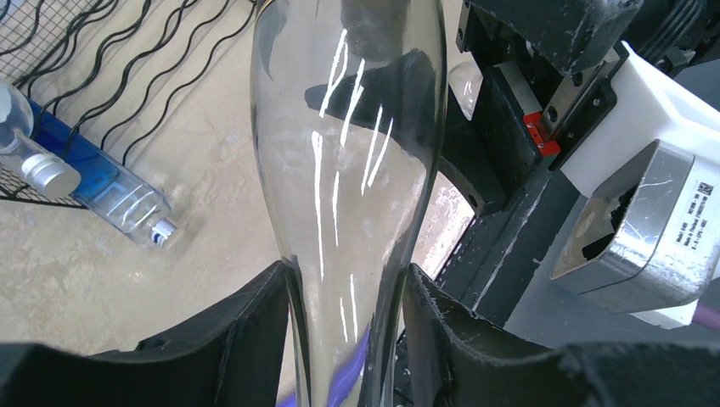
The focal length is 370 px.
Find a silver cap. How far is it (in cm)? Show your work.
Pixel: (51, 175)
Edges: (37, 191), (61, 159)
Size in pixels = √((61 - 37)² + (191 - 159)²) = 40 px
Physical size ≈ 3.4 cm
Distance = focal length · physical size / size in pixels = 370 · 3.4 / 40 = 31.4 cm
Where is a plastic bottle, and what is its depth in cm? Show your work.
Pixel: (113, 192)
Edges: (85, 205), (116, 161)
Size in pixels = √((116 - 85)² + (205 - 161)²) = 54 px
Physical size ≈ 6.1 cm
Distance = focal length · physical size / size in pixels = 370 · 6.1 / 54 = 41.8 cm
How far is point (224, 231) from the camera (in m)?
0.494
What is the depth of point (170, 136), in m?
0.503
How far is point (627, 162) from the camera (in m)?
0.115
